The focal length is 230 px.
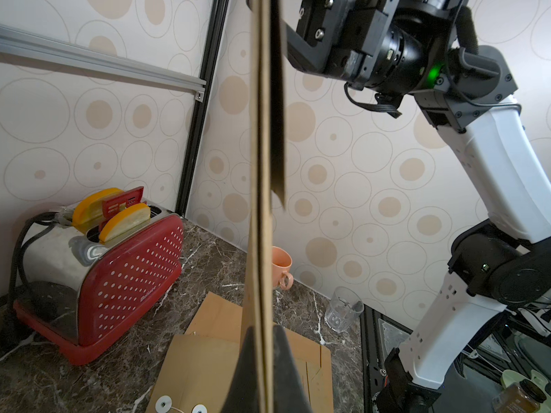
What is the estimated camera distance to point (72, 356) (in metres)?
0.359

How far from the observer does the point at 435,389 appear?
0.431m

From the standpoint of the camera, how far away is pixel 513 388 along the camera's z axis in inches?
23.60

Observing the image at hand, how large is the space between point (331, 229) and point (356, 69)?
0.598m

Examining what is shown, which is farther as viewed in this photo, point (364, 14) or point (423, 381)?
point (423, 381)

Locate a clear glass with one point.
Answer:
(343, 314)

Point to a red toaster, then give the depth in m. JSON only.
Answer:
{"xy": [108, 279], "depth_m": 0.350}

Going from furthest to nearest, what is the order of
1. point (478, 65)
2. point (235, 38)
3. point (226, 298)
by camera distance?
point (235, 38), point (226, 298), point (478, 65)

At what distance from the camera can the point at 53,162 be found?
0.434 m

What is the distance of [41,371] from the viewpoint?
13.75 inches

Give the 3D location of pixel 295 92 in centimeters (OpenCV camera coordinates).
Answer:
(5.5, -30.9, 67.5)

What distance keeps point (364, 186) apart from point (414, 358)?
409 millimetres

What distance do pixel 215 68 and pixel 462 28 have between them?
66.3 centimetres

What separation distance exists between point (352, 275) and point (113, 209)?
27.41 inches

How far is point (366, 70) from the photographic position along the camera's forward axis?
19.9 cm

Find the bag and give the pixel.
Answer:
(264, 179)

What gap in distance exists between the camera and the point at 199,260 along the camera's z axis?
2.236 feet

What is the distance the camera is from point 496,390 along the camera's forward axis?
679mm

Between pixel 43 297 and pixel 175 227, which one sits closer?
pixel 43 297

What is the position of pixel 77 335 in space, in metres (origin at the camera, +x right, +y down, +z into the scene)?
(-0.318, 0.194, 0.354)
